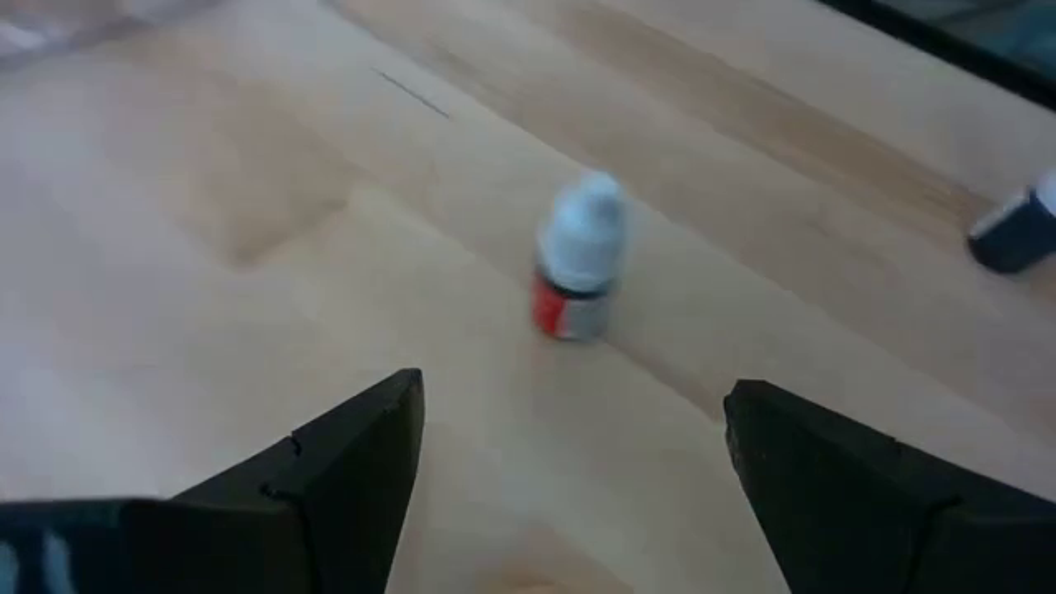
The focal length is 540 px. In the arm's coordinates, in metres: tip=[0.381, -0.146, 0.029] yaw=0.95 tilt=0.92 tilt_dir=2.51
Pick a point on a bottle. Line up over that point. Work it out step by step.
Bottle: pixel (578, 259)
Going straight down, the gripper lands at: (575, 424)
Error right in the picture ≈ -0.002 m
Error up in the picture ≈ 0.020 m
Picture right, in the arm's axes = (cos(yaw), sin(yaw)) = (cos(0.95), sin(0.95)) = (0.582, 0.813)
Picture up, in the arm's axes = (-sin(yaw), cos(yaw)) = (-0.813, 0.582)
Move = error right * picture right + error up * picture up = -0.002 * (0.582, 0.813) + 0.020 * (-0.813, 0.582) = (-0.017, 0.010) m
New position = tip + move = (0.381, -0.146) + (-0.017, 0.010) = (0.364, -0.136) m
Length of the move = sqrt((-0.017)^2 + 0.010^2) = 0.01972 m
Lined up to begin with (within 0.02 m)? 0.01972 < 0.02, so yes
